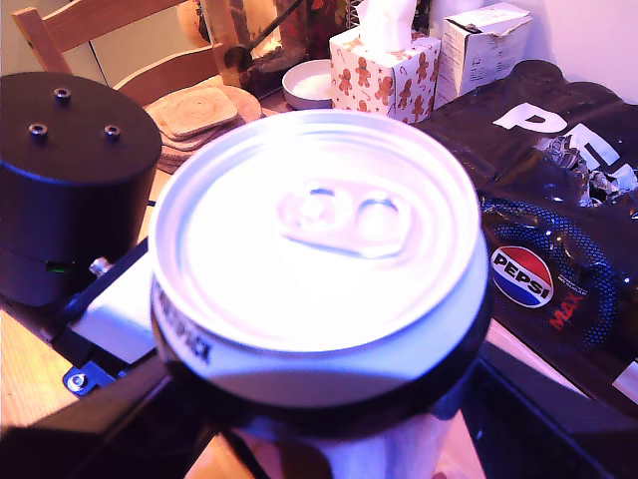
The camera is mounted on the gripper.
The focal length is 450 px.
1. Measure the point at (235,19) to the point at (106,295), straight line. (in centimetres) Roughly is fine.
75 cm
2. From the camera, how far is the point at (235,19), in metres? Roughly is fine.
0.77 m
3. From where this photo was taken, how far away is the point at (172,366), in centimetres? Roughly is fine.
8 cm
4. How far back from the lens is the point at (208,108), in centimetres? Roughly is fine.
65 cm
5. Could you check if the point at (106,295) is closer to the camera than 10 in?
yes
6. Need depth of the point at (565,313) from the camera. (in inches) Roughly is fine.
15 in
